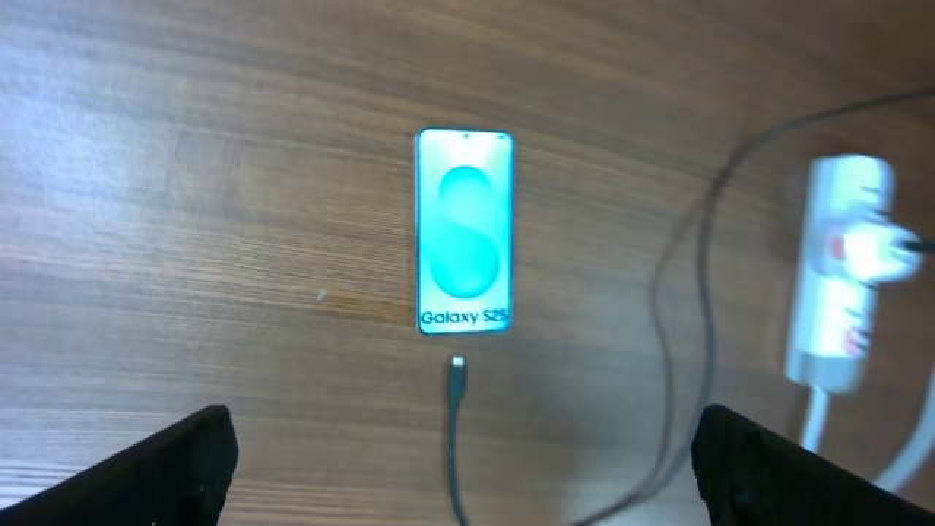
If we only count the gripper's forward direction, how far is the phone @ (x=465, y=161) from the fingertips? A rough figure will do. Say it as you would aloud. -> twenty-six centimetres
